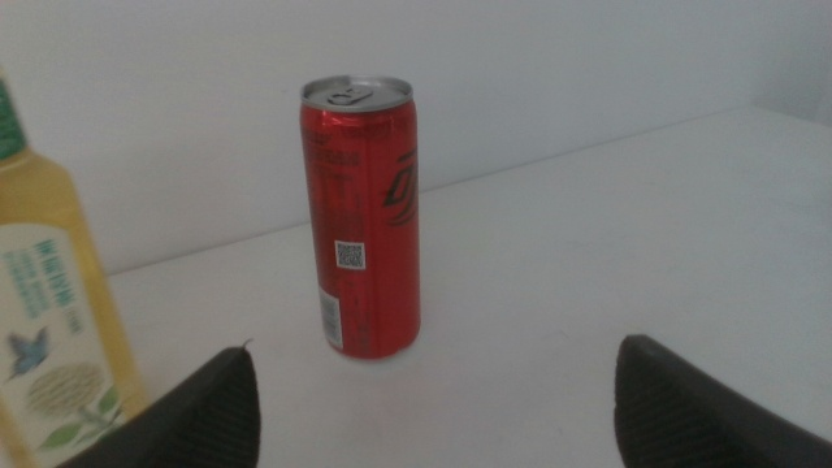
Will a move to the left bring the gripper farther from the yellow tea bottle at pixel <70, 382>? Write 1 for yes and 0 for no.
=> 0
In this image, would the red can at pixel <356, 109> be right or left of the yellow tea bottle at pixel <70, 382>?
=> right
If the robot picked up the yellow tea bottle at pixel <70, 382>, which way would it have to carry it in the image to reach the red can at pixel <356, 109>, down or up?
=> up
moving the gripper 87 millimetres forward: do the fingertips end up past the red can at pixel <356, 109>? Write 1 for yes and 0 for no.
=> 0
